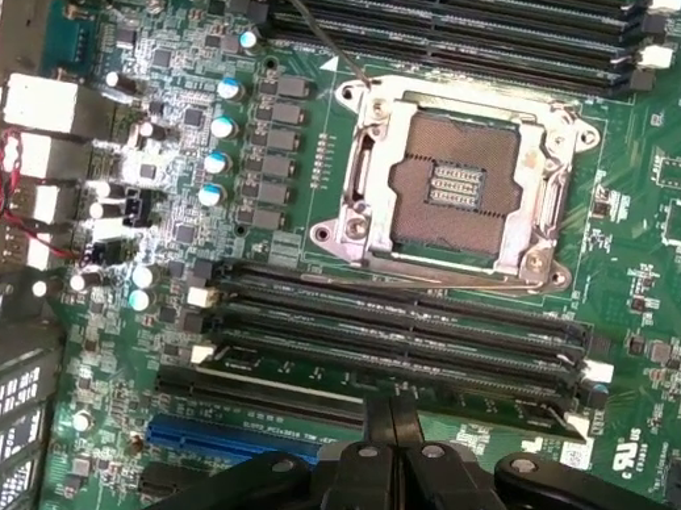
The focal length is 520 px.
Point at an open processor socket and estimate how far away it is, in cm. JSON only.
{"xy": [448, 182], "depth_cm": 20.3}
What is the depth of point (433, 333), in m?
0.201
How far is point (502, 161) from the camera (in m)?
0.201
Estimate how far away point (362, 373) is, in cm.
19.5
